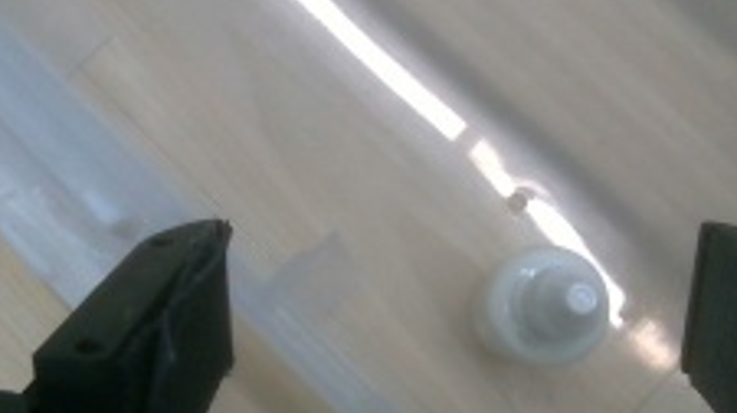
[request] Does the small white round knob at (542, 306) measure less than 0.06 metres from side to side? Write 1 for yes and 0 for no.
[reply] 1
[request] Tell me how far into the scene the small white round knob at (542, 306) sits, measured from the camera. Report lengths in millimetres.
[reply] Roughly 229 millimetres.
